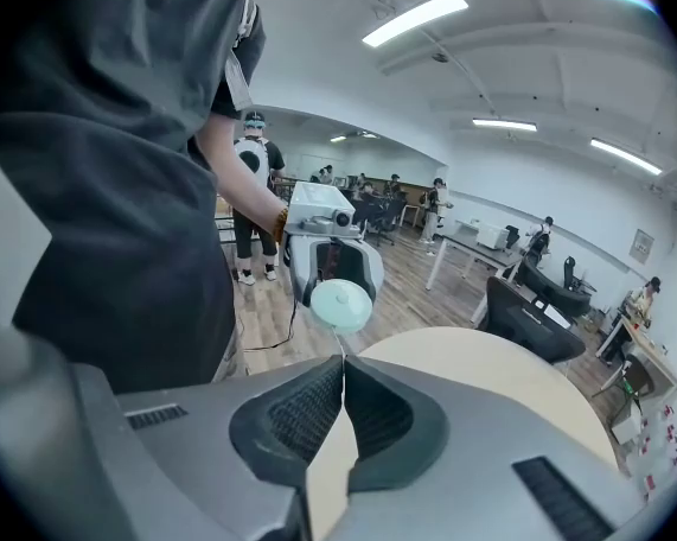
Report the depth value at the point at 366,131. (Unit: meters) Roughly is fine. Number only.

2.78

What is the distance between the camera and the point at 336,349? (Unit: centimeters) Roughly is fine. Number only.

131

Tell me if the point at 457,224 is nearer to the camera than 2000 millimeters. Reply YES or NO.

NO

